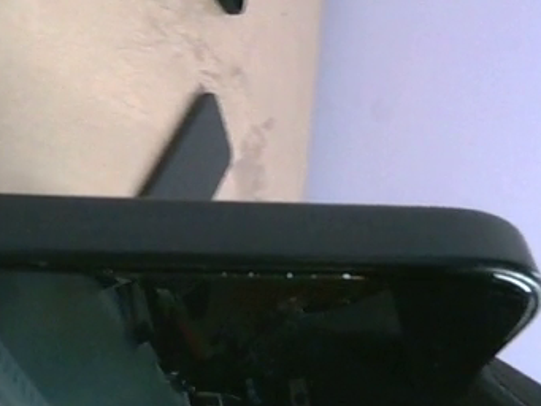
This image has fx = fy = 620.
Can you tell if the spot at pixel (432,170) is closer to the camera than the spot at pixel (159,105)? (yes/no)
No.

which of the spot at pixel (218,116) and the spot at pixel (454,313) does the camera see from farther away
Probably the spot at pixel (218,116).

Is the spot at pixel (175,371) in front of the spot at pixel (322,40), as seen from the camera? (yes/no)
Yes.

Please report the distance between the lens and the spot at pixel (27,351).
It's about 7.2 cm away.

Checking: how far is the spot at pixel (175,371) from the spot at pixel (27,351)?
They're about 1.9 cm apart.

